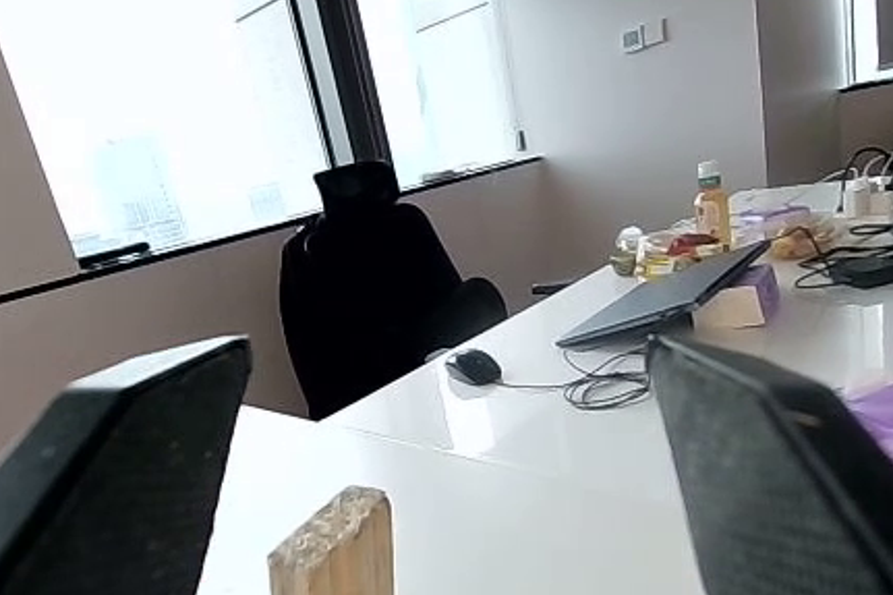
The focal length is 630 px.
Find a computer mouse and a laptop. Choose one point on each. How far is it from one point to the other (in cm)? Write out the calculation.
Computer mouse: at (475, 367), depth: about 89.0 cm
Laptop: at (655, 303), depth: about 89.6 cm
Gap in the image plane: about 27.3 cm
Depth gap = 89.6 - 89.0 = 0.6 cm
Straight-line distance = sqrt(gap in the image plane^2 + depth gap^2) = sqrt(27.3^2 + 0.6^2) = 27.3 cm
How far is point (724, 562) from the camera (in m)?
0.080
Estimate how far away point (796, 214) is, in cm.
123.2
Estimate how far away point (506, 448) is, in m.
0.688
